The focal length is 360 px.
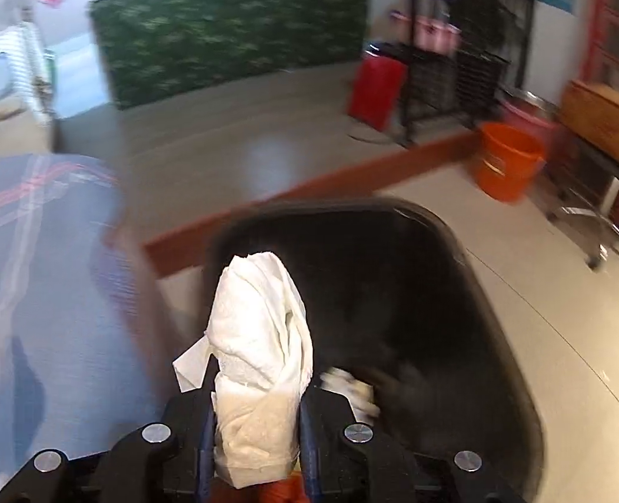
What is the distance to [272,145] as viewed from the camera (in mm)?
1391

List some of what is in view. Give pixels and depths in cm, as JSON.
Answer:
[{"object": "red bin", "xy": [377, 85], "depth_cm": 141.7}, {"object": "open black trash bin", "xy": [453, 308], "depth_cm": 26.5}, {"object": "orange bucket", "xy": [509, 161], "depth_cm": 124.6}]

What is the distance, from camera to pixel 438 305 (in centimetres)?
29.1

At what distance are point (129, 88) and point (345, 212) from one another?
2025mm

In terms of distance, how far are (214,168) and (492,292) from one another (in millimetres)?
1037

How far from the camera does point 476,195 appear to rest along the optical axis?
1.398 meters

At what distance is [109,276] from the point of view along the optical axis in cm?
18.6

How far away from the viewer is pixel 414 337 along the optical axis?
34.0 cm

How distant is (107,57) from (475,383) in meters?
2.202

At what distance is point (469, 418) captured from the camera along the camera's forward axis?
0.750 feet

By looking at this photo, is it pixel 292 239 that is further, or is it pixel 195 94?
pixel 195 94

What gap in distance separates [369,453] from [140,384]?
13.4cm

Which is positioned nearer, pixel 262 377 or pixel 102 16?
pixel 262 377

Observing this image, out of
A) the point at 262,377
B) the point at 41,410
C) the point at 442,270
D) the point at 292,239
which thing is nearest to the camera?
the point at 262,377

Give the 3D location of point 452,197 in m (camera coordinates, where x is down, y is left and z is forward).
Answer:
(-0.219, -0.580, 1.375)

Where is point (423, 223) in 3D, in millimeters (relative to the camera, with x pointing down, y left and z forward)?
(-25, -101, 307)

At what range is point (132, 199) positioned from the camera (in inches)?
45.30

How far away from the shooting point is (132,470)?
0.188 ft
